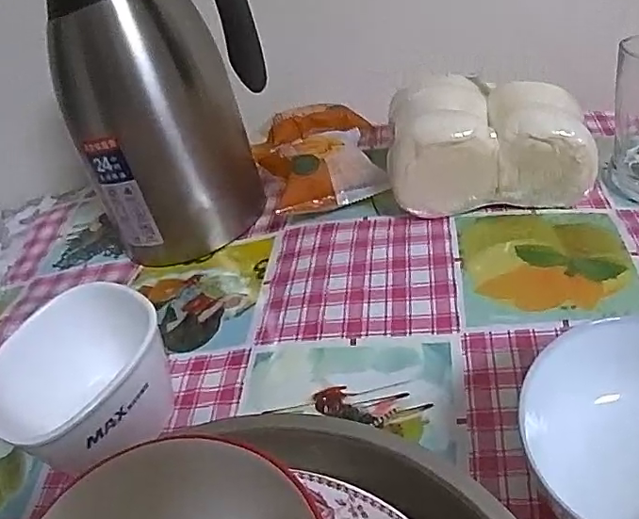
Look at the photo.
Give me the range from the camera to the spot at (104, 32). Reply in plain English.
About 35.3 centimeters.
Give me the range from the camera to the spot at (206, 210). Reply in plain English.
About 43.1 centimeters.
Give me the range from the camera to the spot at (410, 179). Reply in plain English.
About 39.0 centimeters.
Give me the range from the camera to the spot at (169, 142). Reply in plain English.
About 39.5 centimeters.
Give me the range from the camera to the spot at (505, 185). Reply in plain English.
About 38.9 centimeters.
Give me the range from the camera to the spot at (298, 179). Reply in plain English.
About 42.9 centimeters.
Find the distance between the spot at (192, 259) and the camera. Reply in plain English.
Roughly 44.5 centimeters.
